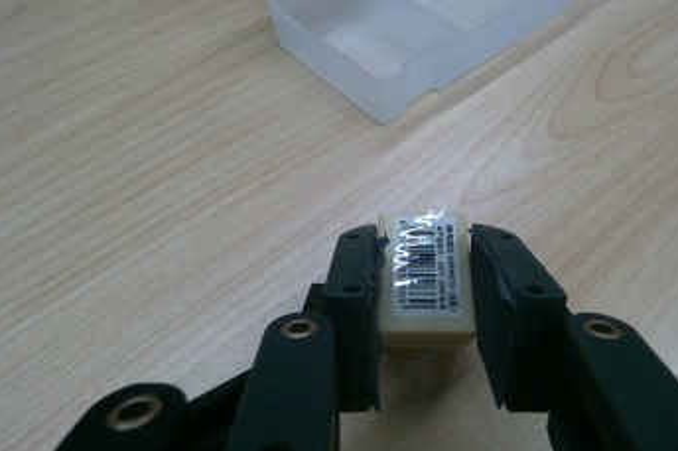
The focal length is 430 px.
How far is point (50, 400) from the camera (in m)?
0.110
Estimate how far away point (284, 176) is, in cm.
14.7
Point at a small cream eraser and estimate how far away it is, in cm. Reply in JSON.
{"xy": [426, 308], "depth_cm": 9.0}
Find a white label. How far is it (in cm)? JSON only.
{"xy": [426, 262], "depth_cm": 9.6}
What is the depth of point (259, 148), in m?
0.154
